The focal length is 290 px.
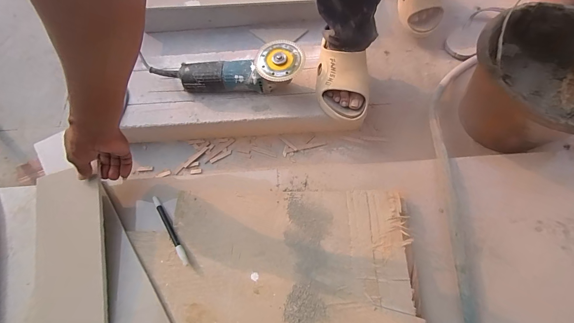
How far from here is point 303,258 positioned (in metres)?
0.47

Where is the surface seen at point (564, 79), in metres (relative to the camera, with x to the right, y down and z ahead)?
(0.571, -0.168, 0.593)

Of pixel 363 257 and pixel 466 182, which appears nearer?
pixel 363 257

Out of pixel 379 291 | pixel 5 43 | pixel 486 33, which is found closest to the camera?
pixel 379 291

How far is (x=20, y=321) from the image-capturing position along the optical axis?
1.448ft

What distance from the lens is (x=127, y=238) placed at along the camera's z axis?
1.575ft

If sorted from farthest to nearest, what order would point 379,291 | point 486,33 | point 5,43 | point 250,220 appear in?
point 5,43
point 486,33
point 250,220
point 379,291

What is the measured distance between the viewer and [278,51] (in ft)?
1.91

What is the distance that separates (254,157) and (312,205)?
213mm

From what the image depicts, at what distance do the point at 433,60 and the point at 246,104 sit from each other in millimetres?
499

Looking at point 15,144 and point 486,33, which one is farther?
point 15,144

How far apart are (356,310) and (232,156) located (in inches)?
15.75

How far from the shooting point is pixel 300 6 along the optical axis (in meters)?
0.80

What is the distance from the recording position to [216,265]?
47.3cm

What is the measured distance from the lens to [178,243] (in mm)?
481

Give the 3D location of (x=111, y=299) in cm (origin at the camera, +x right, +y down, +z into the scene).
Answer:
(-26.7, 20.9, 43.9)

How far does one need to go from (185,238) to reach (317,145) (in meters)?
0.35

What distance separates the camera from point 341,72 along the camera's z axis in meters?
0.59

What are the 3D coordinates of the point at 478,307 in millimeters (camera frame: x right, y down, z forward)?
(301, 229, 454)

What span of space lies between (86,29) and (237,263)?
37.3cm

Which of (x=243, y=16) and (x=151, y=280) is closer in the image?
(x=151, y=280)

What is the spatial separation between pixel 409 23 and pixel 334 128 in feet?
1.16

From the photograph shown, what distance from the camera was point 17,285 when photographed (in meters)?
0.47
